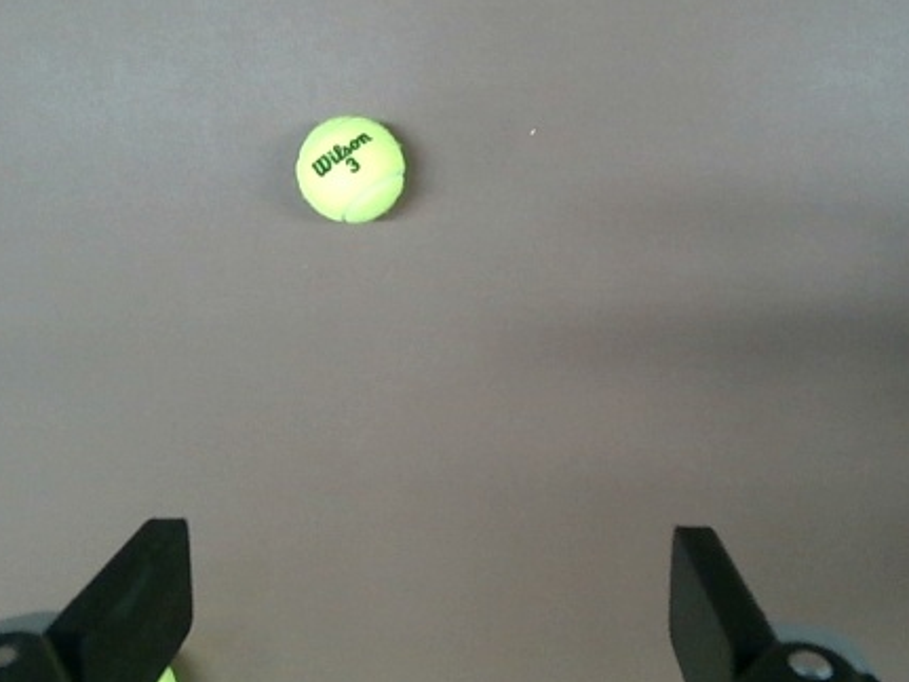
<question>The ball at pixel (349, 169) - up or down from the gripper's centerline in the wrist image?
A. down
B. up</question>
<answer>B.</answer>
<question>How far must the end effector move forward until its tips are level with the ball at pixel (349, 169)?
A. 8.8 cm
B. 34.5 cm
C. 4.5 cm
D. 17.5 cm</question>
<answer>B.</answer>
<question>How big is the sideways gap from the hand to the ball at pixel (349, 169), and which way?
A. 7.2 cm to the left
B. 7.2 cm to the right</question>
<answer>A.</answer>
